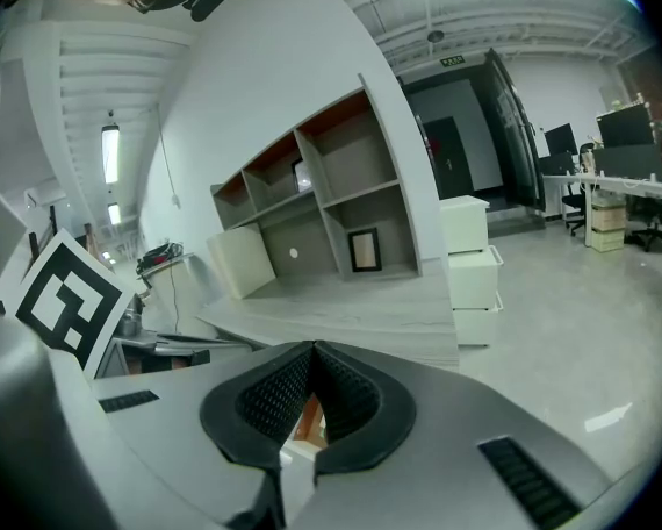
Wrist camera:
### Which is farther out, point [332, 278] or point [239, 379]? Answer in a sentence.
Checking point [332, 278] against point [239, 379], the farther from the camera turns out to be point [332, 278].

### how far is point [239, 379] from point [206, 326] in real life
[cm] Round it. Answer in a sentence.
The segment joining point [206, 326] and point [239, 379] has a length of 155 centimeters.

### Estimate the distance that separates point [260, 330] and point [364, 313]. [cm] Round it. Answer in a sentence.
Point [260, 330] and point [364, 313] are 29 centimeters apart.

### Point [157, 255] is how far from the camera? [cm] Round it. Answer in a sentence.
Point [157, 255] is at a depth of 88 centimeters.

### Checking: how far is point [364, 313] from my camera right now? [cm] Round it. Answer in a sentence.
From the viewpoint of this photo, point [364, 313] is 41 centimeters away.

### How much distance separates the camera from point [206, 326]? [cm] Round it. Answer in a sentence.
Relative to the camera, point [206, 326] sits at a depth of 119 centimeters.

